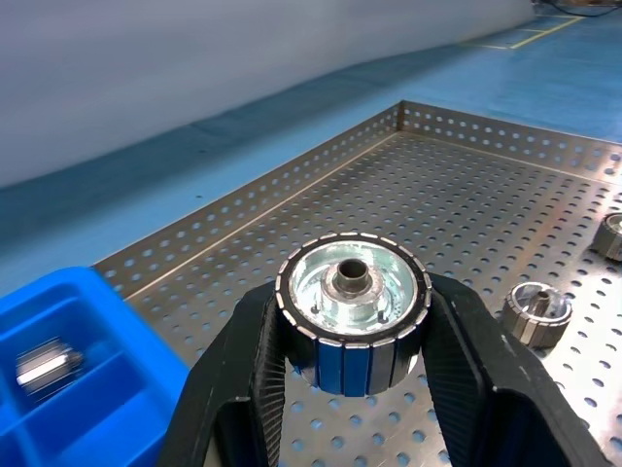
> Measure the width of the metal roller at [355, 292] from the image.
31 mm.
